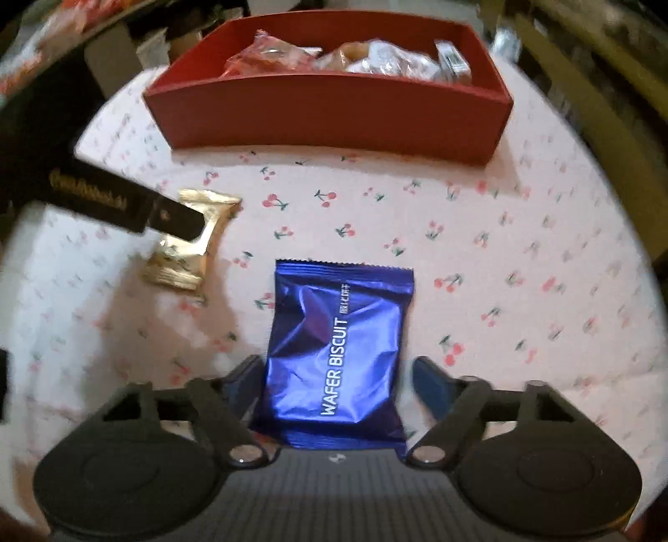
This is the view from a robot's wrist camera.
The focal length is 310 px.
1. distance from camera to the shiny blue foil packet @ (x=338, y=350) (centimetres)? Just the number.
13.9
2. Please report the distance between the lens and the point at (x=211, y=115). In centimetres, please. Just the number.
20.1
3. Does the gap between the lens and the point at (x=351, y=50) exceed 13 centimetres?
Yes.
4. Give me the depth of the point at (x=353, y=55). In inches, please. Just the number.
8.4
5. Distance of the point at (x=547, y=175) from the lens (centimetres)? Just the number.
21.4
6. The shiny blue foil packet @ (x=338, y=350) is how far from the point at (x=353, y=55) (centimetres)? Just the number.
24.4
